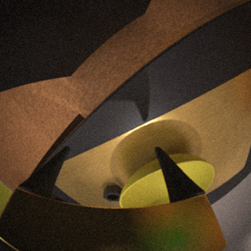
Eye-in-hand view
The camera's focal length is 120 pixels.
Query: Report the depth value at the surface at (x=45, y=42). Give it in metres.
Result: 0.298 metres
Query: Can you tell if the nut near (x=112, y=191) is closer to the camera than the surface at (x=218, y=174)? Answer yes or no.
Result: Yes
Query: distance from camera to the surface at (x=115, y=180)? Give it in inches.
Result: 8.7 inches
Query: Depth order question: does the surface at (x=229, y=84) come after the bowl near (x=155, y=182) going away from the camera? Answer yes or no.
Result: No
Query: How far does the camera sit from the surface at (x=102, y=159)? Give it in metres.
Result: 0.194 metres
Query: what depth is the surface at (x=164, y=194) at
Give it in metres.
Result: 0.232 metres
